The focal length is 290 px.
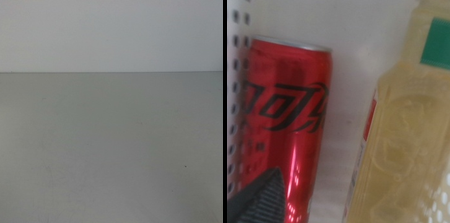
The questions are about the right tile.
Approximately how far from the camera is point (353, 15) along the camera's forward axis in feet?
0.768

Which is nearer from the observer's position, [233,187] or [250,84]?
[250,84]

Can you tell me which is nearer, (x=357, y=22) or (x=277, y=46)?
(x=277, y=46)

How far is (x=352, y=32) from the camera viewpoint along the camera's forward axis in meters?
0.236

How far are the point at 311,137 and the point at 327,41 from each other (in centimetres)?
8.0

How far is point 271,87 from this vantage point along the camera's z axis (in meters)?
0.198

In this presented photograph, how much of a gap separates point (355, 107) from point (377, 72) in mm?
35

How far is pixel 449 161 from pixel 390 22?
117 mm

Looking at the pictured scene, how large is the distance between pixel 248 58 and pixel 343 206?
0.493 feet

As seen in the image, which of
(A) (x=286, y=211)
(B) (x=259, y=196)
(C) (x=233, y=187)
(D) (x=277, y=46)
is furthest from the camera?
(C) (x=233, y=187)

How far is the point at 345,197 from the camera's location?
265mm

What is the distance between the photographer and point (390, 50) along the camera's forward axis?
0.768 feet

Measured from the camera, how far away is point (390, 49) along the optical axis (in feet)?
0.768

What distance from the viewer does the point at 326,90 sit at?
0.214 meters

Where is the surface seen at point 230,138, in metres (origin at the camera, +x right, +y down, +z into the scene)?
(-0.079, 0.020, 0.225)

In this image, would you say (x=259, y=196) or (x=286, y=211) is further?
(x=286, y=211)

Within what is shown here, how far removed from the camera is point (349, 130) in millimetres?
252

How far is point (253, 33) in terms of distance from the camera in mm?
228

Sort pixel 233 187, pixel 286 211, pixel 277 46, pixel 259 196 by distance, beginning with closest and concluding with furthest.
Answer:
pixel 259 196 → pixel 277 46 → pixel 286 211 → pixel 233 187

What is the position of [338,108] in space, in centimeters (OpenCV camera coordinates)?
(0.0, -0.2, 24.9)

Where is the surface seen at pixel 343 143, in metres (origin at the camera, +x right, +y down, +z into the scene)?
(0.004, 0.028, 0.255)

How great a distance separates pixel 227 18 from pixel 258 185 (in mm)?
133

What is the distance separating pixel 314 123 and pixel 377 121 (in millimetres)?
45
